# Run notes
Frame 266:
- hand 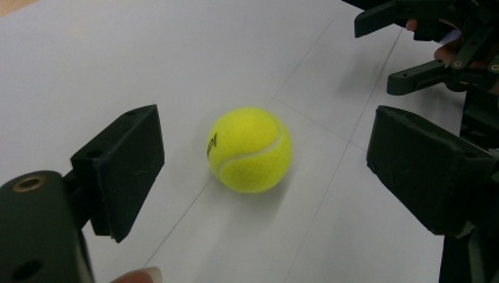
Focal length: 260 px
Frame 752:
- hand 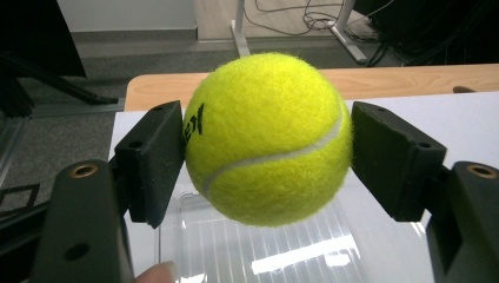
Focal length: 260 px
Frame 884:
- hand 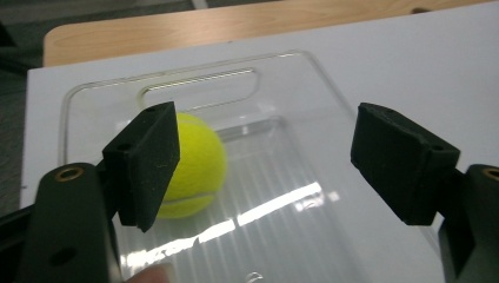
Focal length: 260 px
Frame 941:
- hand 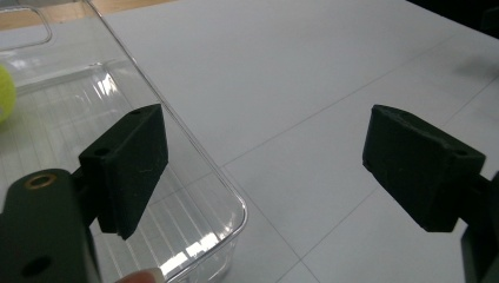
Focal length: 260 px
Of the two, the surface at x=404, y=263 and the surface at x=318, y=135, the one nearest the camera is the surface at x=404, y=263.
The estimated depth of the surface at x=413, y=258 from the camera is 7.0 in.
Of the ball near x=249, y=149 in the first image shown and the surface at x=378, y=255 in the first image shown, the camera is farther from the surface at x=378, y=255 in the first image shown.
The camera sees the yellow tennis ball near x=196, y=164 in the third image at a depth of 5.9 in.
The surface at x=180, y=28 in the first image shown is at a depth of 12.4 in.
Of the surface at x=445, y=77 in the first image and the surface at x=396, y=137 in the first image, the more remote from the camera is the surface at x=445, y=77 in the first image.
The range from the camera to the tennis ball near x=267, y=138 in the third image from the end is 3.2 in.
